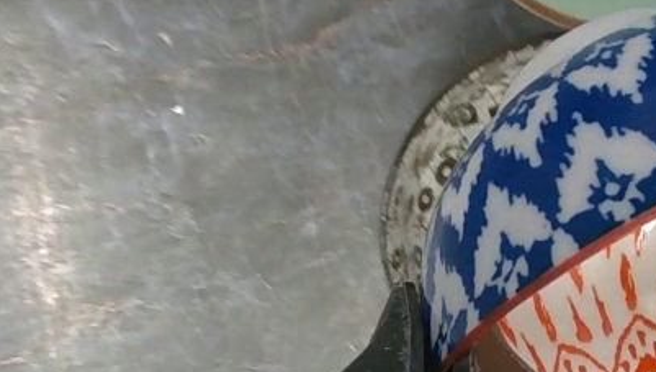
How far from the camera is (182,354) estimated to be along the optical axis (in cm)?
27.9

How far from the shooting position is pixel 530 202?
0.10 meters

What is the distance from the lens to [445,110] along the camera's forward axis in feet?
0.67

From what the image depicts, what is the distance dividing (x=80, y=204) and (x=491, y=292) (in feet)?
0.65

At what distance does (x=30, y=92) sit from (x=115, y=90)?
0.03m

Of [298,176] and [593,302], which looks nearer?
[593,302]

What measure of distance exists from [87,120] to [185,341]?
0.288 feet

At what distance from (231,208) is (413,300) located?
144mm

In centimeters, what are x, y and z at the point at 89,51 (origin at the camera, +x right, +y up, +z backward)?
(-7.6, 4.3, -24.9)

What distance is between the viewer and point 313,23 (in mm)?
250

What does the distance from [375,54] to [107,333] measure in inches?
5.57

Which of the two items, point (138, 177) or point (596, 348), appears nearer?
point (596, 348)

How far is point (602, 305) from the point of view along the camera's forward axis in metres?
0.17

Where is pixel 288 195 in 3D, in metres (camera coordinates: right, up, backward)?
(-0.013, -0.004, -0.265)

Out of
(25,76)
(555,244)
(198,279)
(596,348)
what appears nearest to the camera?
(555,244)

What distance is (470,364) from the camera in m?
0.10

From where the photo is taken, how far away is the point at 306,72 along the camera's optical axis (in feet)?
0.83

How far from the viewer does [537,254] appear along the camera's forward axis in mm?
90

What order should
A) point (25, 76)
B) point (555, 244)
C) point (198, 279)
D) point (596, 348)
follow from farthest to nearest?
point (198, 279) > point (25, 76) > point (596, 348) > point (555, 244)

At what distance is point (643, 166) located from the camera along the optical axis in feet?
0.28

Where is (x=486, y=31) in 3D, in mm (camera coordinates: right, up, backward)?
(58, 56, -253)

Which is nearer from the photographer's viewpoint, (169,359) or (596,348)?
(596,348)

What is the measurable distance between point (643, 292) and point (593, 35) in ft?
0.25
